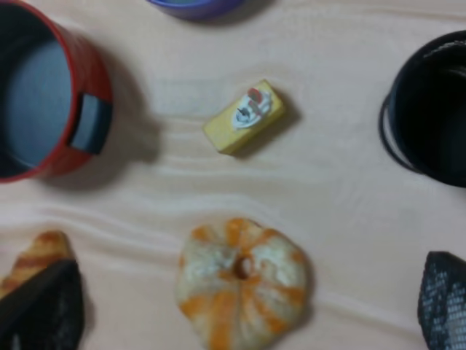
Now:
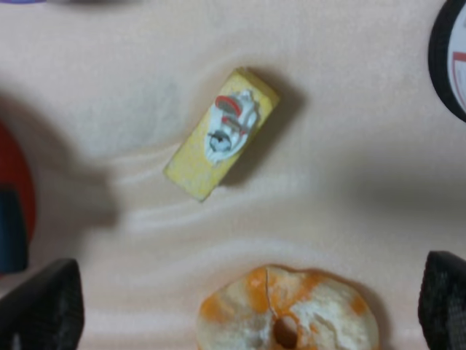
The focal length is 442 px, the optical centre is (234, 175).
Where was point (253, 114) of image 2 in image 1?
[267, 105]
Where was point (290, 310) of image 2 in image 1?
[251, 251]
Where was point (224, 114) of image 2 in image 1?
[251, 100]
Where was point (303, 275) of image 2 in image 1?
[266, 229]
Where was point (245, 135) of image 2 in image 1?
[259, 116]
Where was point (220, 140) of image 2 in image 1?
[243, 114]
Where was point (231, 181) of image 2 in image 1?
[239, 155]
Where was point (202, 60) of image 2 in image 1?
[246, 73]
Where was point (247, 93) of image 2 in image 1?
[267, 93]
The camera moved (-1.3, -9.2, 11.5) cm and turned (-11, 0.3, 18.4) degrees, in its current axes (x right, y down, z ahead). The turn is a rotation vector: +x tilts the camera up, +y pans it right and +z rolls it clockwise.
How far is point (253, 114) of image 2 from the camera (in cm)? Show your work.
Match in image 1: (267, 105)
Lens distortion: small
Without the rotation = (267, 105) rotated by (11, -0.3, -18.4) degrees = (227, 9)
Shift in y = 9 − 114 = -105 px
Pixels from centre = 9 − 175 = -166 px
Depth = (focal length × move down − pixels from centre × move ahead) ÷ shift = (442 × (-9.2) − (-166) × 11.5) ÷ (-105) = (-4066.4 − (-1909)) ÷ (-105) = -2157.4 ÷ (-105) = 20.5 cm
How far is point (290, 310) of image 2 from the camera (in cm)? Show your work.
Match in image 1: (251, 251)
Lens distortion: small
Without the rotation = (251, 251) rotated by (11, -0.3, -18.4) degrees = (258, 158)
Shift in y = 158 − 310 = -152 px
Pixels from centre = 158 − 175 = -17 px
Depth = (focal length × move down − pixels from centre × move ahead) ÷ shift = (442 × (-9.2) − (-17) × 11.5) ÷ (-152) = (-4066.4 − (-195.5)) ÷ (-152) = -3870.9 ÷ (-152) = 25.5 cm
